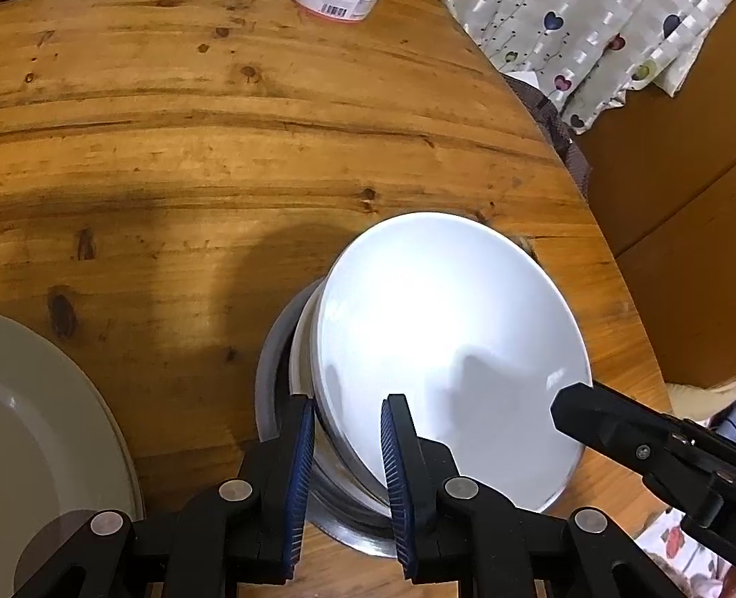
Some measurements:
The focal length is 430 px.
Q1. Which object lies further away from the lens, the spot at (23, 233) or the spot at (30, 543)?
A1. I'd go with the spot at (23, 233).

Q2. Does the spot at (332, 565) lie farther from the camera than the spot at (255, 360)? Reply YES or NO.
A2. NO.

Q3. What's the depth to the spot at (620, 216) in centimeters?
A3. The depth is 92.8 centimetres.

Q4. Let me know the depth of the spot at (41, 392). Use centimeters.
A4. About 12.2 centimetres from the camera.

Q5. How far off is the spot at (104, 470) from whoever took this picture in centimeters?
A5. 12.1 centimetres from the camera.

